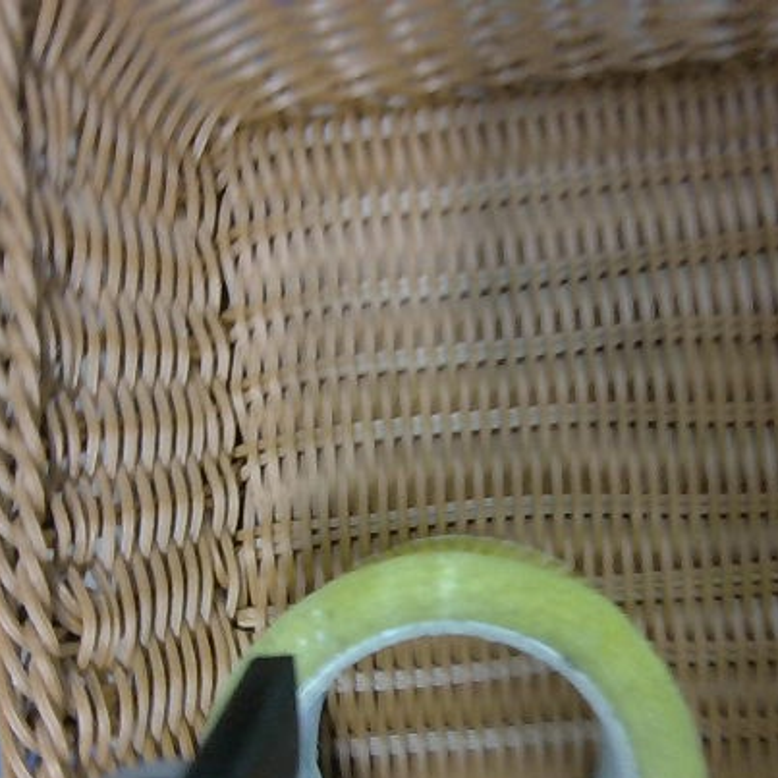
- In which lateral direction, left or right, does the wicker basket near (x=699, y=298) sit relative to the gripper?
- Easy: right.
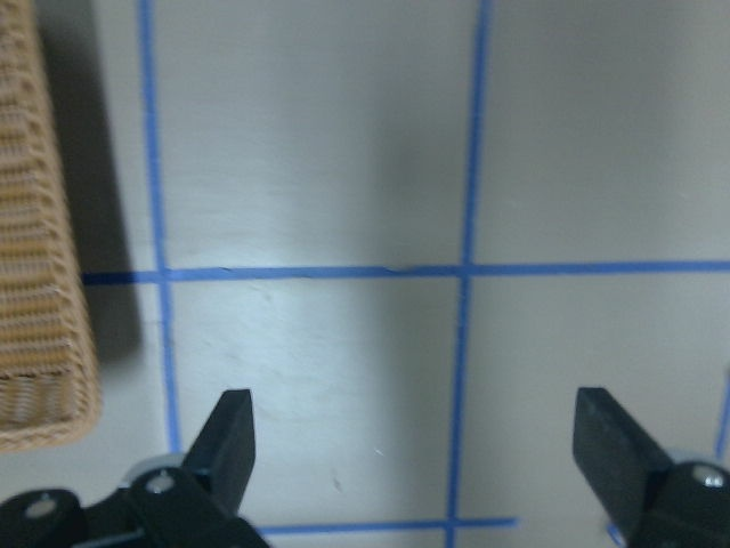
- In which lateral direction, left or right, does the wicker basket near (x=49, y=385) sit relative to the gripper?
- Easy: left.
